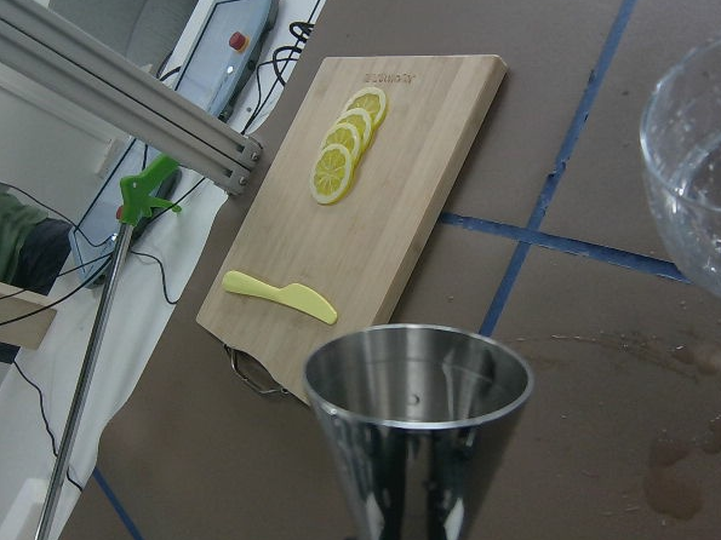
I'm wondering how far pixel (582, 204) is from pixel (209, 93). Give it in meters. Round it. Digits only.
0.80
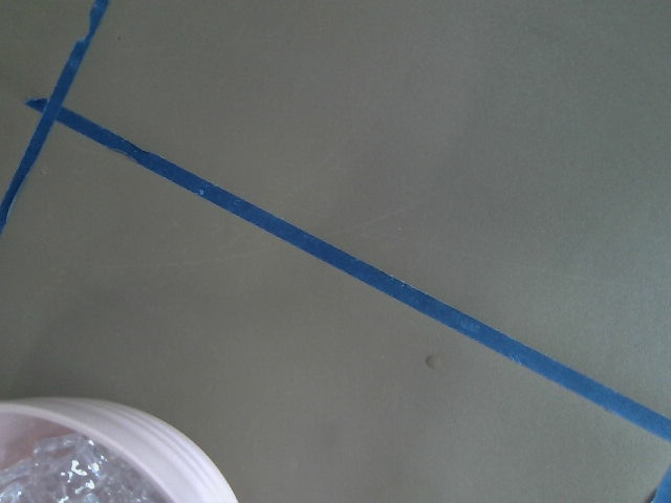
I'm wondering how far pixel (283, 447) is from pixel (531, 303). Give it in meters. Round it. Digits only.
0.15
